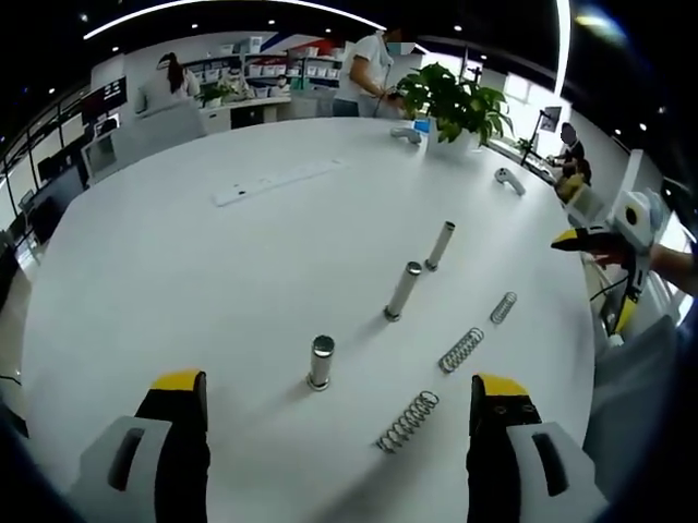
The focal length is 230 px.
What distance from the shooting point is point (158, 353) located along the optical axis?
0.136 meters

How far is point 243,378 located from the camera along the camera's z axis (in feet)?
0.460

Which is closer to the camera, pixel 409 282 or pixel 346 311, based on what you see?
pixel 409 282

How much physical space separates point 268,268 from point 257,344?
83mm

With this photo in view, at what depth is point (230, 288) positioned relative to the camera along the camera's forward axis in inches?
7.70

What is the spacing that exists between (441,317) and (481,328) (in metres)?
0.047

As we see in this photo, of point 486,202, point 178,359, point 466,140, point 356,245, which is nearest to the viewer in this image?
point 178,359

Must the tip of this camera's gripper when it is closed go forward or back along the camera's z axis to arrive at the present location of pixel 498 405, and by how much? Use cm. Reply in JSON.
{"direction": "back", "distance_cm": 4.8}

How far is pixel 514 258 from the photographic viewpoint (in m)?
0.288

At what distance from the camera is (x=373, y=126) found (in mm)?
903

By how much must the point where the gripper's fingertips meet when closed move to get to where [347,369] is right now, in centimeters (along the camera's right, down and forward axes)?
(-0.1, 1.4, 4.1)

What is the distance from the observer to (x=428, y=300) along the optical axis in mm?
212

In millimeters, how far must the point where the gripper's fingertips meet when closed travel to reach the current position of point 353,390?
40

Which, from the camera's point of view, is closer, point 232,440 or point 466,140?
point 232,440

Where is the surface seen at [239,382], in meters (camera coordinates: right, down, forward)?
(-0.074, 0.080, 0.137)

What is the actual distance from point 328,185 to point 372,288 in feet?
0.735

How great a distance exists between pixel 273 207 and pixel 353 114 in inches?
50.11

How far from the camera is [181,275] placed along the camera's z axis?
0.197 metres

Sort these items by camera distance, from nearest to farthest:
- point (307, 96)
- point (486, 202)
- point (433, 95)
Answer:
point (486, 202), point (433, 95), point (307, 96)

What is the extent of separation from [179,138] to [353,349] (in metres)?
1.120

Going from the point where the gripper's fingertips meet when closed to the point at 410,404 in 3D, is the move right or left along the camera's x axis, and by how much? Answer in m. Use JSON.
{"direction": "right", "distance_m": 0.045}

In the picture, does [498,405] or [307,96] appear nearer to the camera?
[498,405]

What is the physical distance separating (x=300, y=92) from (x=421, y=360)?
261.7 centimetres

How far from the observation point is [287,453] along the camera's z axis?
108mm

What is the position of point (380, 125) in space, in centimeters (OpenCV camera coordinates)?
(17.9, -70.9, 95.5)

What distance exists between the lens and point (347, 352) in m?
0.167

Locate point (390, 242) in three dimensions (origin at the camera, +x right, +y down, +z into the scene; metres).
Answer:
(0.057, -0.034, 0.271)
